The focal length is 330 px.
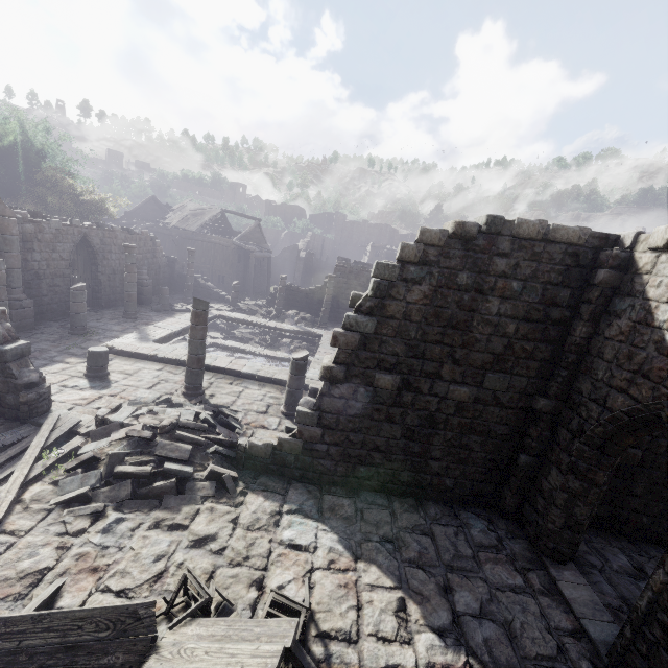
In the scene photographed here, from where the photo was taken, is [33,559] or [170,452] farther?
[170,452]

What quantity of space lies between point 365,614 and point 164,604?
3.20 m

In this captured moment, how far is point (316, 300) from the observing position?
27.2m

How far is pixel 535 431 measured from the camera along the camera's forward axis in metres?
7.57

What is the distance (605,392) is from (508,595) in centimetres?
422

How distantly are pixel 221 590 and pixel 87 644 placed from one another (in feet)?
5.98

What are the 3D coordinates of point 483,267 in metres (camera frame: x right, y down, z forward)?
(3.14, -1.39, 7.01)

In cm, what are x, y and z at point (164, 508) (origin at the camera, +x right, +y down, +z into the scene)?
(-346, 357, 681)

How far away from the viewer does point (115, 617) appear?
172 inches

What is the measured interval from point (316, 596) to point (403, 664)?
1.58 meters

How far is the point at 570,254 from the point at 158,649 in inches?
371

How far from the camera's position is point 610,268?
21.3ft

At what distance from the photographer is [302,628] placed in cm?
507

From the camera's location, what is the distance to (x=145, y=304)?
2239cm

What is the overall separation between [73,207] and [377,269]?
88.9 feet

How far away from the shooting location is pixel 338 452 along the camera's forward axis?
8.22m

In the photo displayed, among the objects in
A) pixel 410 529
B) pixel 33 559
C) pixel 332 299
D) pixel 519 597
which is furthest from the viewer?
pixel 332 299

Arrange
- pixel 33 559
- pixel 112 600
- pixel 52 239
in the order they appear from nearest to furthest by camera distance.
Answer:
pixel 112 600 → pixel 33 559 → pixel 52 239

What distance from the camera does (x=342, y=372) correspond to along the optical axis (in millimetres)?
7645

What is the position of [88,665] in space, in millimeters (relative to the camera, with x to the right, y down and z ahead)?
(-3085, 4159, 4191)

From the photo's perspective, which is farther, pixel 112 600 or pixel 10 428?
pixel 10 428

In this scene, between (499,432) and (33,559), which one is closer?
(33,559)

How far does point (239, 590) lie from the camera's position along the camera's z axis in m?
5.56
